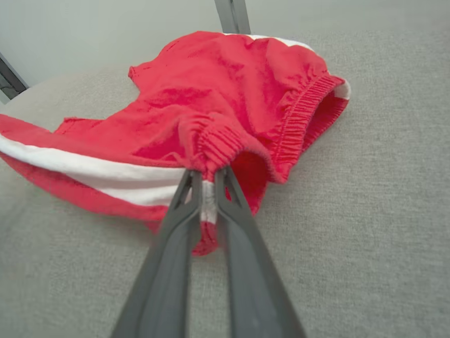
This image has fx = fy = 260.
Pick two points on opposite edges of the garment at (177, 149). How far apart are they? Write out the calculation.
Actual span: about 24.3 cm
Opposite edges: (47, 191), (348, 96)
Apparent span = sqrt((348 - 47)^2 + (191 - 96)^2) = 316 px
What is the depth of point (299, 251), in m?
0.159
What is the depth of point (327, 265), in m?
0.149
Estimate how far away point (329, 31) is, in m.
0.333
